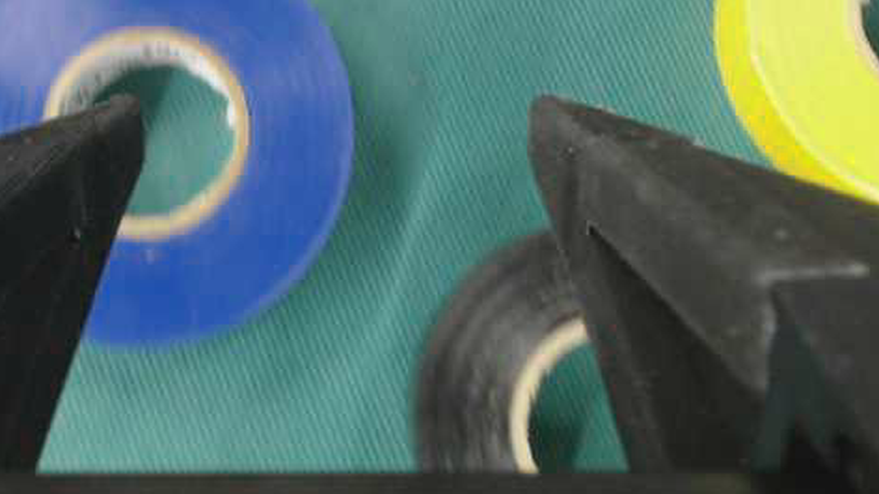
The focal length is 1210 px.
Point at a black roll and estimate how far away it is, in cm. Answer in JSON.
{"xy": [498, 401], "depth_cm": 20.4}
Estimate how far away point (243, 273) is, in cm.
20.8
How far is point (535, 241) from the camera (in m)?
0.209
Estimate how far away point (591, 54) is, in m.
0.234
